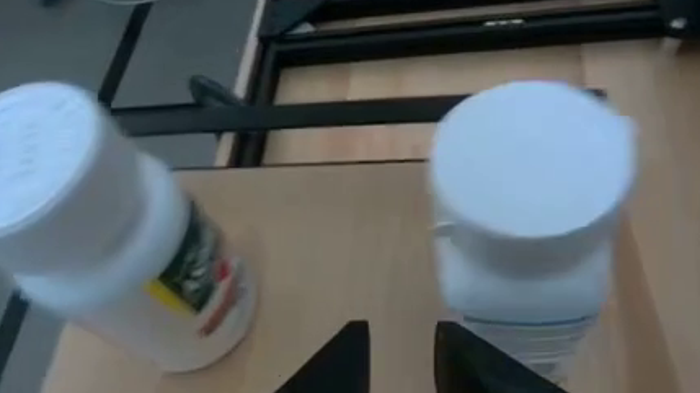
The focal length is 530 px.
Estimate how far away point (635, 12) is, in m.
0.40
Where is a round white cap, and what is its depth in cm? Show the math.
Position in the image: (534, 163)
Edges: (431, 161), (635, 161)
Span in the image = 635 - 431 = 204 px
Physical span ≈ 3.8 cm
Depth = focal length × physical span / span in the image = 530 × 3.8 / 204 = 9.9 cm
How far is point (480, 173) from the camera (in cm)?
10.1
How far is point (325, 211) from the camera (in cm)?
20.3
